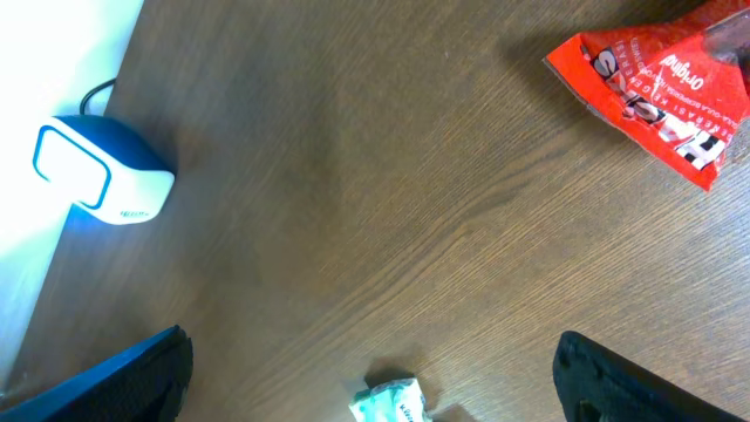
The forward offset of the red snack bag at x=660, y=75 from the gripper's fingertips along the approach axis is 0.148m.
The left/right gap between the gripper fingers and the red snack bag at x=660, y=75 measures 0.158m right.
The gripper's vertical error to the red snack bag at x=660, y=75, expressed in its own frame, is 0.052m up.
